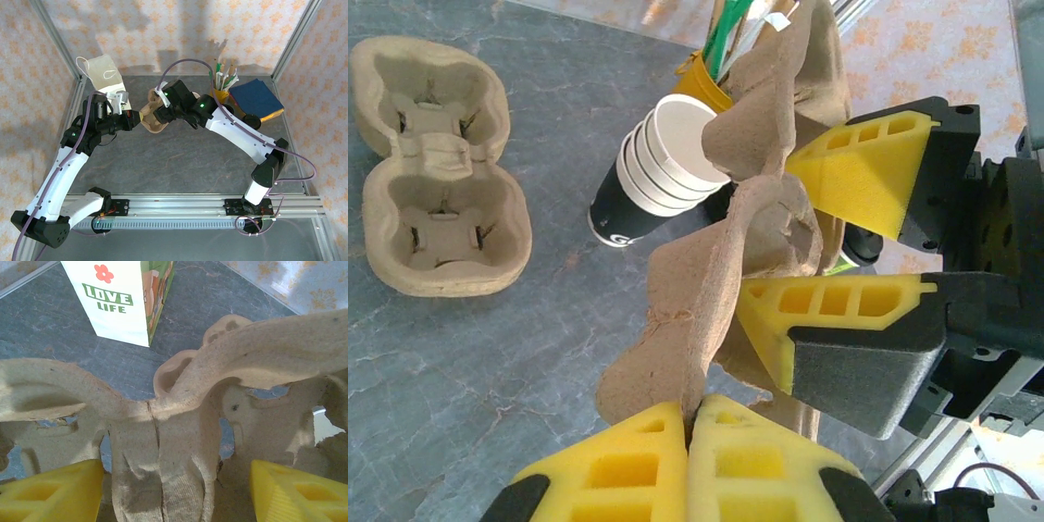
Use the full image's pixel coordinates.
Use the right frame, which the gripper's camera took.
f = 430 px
1. The spot at column 661, row 193 is how far from the camera in metres? A rough figure will do.
It's about 0.36 metres away.
2. From the camera's point of view, is the spot at column 632, row 83 or the pulp cup carrier located at column 718, row 272 farther away?
It would be the spot at column 632, row 83.
3. Of the spot at column 527, row 421 and the spot at column 755, row 228, which sits deeper in the scene?
The spot at column 527, row 421.
